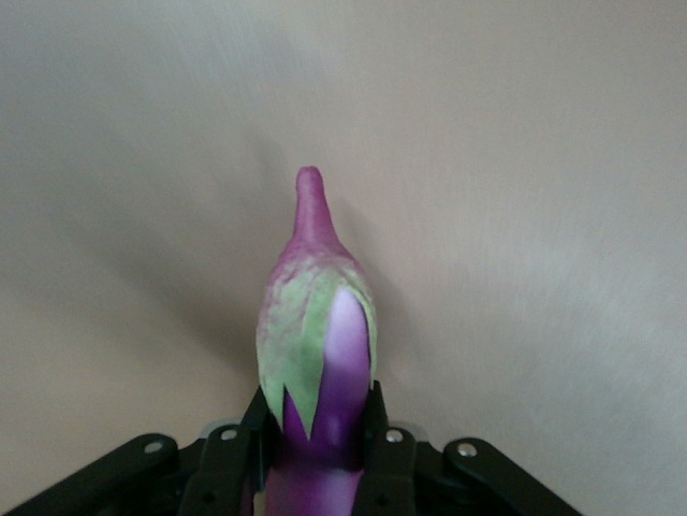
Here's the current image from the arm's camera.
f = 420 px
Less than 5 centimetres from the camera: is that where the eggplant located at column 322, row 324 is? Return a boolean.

False

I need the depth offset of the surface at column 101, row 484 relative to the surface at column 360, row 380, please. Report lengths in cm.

-2.6

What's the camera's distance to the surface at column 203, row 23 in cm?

16.0

